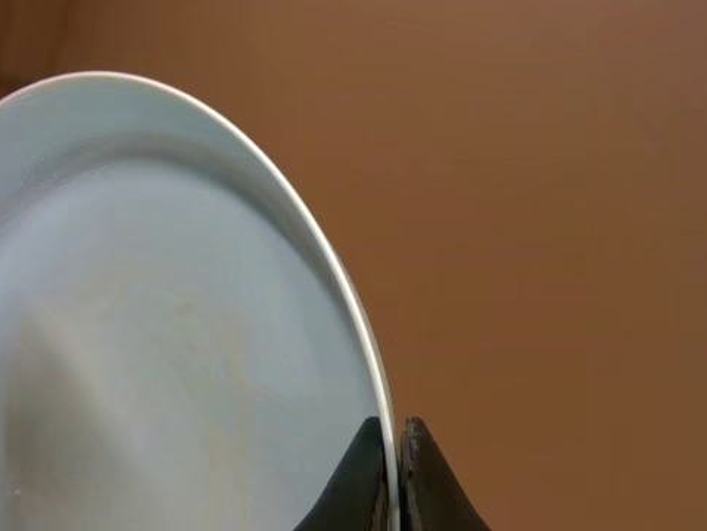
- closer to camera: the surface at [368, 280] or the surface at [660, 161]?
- The surface at [660, 161] is closer to the camera.
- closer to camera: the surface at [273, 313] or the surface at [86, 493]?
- The surface at [273, 313] is closer to the camera.
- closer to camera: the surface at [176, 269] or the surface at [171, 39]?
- The surface at [176, 269] is closer to the camera.
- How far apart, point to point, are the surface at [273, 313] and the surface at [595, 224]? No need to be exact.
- Somewhere around 12 inches.
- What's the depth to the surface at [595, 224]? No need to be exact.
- It's roughly 14 inches from the lens.
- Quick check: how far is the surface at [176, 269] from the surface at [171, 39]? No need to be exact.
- I get 19 inches.
